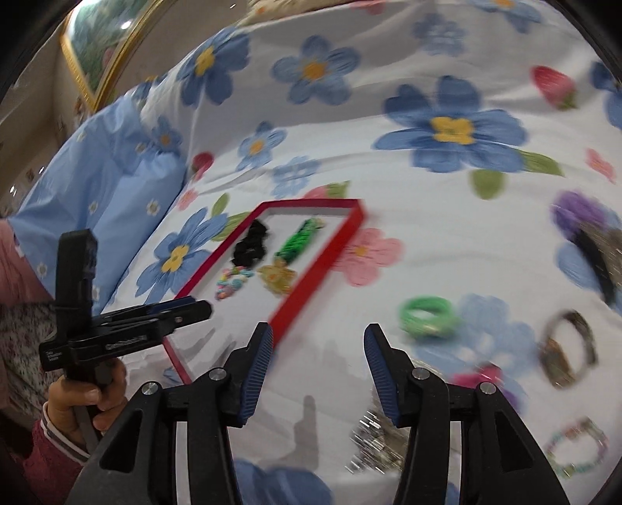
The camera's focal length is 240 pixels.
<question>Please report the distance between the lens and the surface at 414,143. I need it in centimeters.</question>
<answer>34.0cm</answer>
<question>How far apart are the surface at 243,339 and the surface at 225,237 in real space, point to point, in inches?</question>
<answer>9.3in</answer>
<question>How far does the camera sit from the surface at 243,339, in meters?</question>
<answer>0.248m</answer>
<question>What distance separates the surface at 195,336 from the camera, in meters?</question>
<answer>0.285m</answer>
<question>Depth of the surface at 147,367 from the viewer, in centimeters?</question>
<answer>24.7cm</answer>
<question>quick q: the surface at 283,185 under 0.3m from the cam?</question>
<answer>no</answer>
